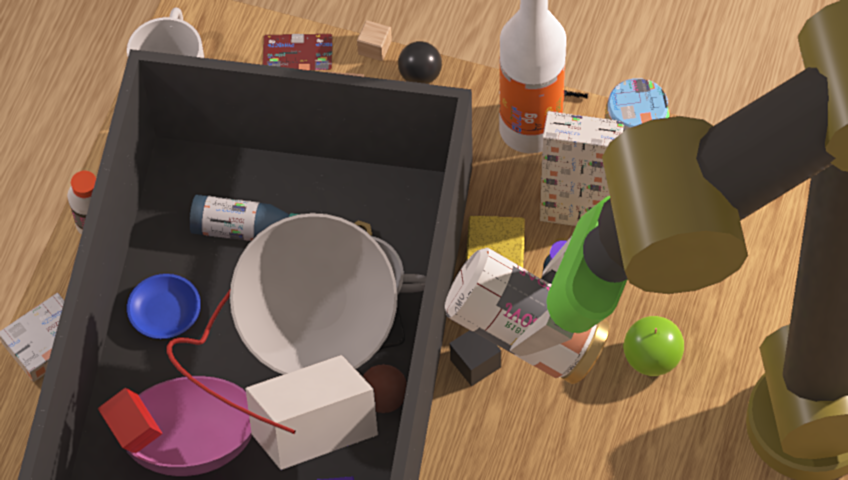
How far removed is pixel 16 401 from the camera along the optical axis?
2.796 m

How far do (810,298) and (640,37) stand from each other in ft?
4.945

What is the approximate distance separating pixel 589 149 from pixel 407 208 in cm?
27.1

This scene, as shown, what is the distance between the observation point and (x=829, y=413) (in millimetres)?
2603

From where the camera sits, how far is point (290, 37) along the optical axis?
3.039 m

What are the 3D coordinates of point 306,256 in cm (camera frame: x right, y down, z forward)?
(-13.1, 1.8, 272.9)

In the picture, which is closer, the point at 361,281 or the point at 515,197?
the point at 361,281

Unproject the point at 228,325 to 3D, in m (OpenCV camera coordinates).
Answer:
(-0.227, 0.099, 2.835)

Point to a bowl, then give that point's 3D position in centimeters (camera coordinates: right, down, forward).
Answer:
(194, 426), at (-26.0, 21.1, 276.6)

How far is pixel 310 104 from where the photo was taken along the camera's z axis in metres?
2.849

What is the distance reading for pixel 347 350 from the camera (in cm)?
271.2

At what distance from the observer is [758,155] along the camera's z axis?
2119 mm

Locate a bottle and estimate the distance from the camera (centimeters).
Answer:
(232, 217), 285.8 centimeters

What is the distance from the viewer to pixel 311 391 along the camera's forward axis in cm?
260.7

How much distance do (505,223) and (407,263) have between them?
0.125m

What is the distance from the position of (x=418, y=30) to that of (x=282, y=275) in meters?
1.253

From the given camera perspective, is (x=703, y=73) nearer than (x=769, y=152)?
No

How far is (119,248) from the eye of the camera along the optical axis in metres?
2.845

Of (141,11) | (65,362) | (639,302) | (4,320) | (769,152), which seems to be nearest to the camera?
(769,152)
